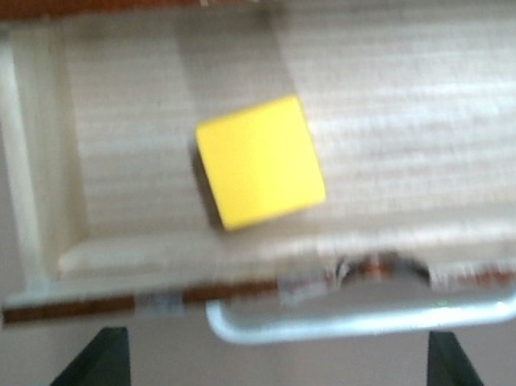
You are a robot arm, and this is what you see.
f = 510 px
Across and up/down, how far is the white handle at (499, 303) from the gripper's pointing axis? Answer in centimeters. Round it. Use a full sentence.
To center the white handle at (499, 303) on the tool axis, the gripper moves 11 centimeters to the right and 3 centimeters down.
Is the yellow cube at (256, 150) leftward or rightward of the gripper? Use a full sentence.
To line up with the yellow cube at (256, 150), the gripper must shift left.
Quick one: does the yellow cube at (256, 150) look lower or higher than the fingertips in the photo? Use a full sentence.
The yellow cube at (256, 150) is higher in the photo.
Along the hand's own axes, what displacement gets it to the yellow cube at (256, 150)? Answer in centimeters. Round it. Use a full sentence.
In the end effector's own frame, reaching the yellow cube at (256, 150) takes a move of 2 centimeters to the left, 6 centimeters up and 7 centimeters forward.
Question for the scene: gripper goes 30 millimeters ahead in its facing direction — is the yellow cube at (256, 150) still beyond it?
yes
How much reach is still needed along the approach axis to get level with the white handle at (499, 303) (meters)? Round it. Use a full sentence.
The along-axis distance from the fingertips to the white handle at (499, 303) works out to 0.09 meters.
